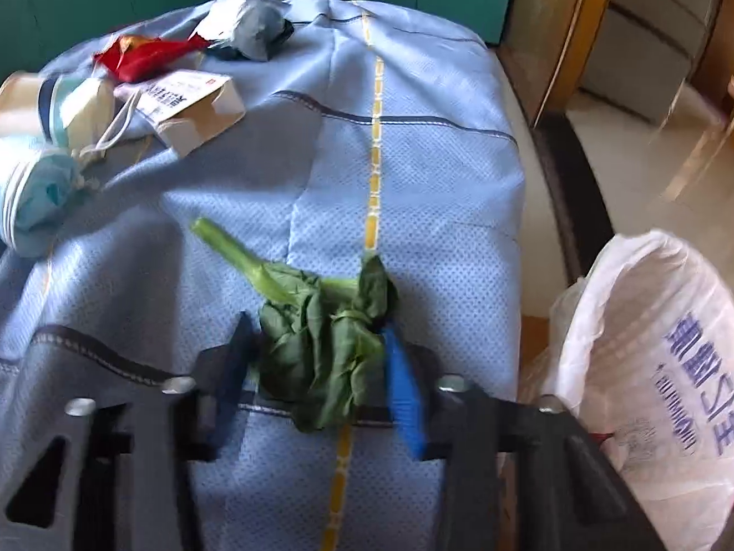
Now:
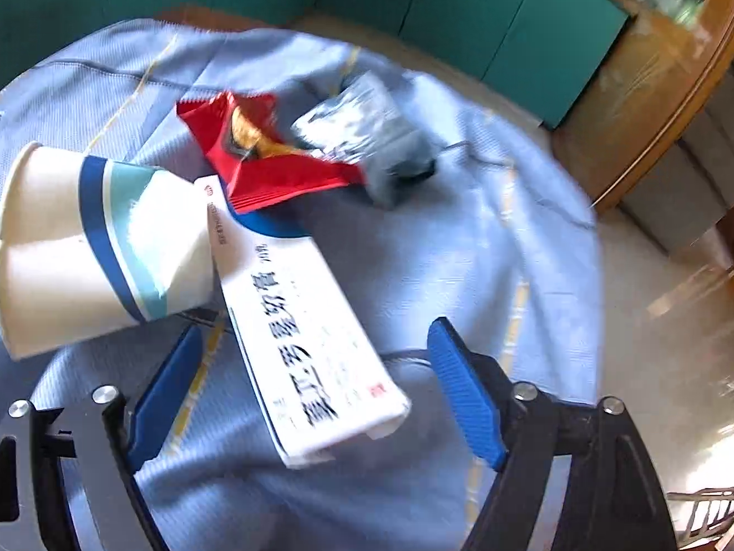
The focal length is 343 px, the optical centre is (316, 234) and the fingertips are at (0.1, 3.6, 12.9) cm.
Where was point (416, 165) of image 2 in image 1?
[274, 27]
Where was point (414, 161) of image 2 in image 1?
[271, 25]
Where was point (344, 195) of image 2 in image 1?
[231, 63]
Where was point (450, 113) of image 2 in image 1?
[313, 2]
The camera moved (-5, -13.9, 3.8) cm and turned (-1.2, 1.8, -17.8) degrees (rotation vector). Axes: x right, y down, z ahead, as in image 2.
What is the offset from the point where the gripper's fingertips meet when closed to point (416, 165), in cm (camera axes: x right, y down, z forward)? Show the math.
Same point in image 1: (274, 27)
Lens distortion: too large to triangulate
Depth by eye ≈ 20.6 cm
Right of the camera ≈ 6.3 cm
Down from the camera ≈ -4.4 cm
Offset = (right, down, depth) − fingertips = (6.3, -4.4, 20.6) − (0.1, 3.6, 12.9) = (6.2, -8.0, 7.7) cm
Between the fingers? no
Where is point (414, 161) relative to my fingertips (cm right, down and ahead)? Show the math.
Same point in image 1: (271, 25)
Lens distortion: too large to triangulate
Depth by eye ≈ 20.4 cm
Right of the camera ≈ 6.1 cm
Down from the camera ≈ -4.5 cm
Offset = (right, down, depth) − fingertips = (6.1, -4.5, 20.4) − (0.1, 3.6, 12.9) = (6.0, -8.1, 7.5) cm
Between the fingers? no
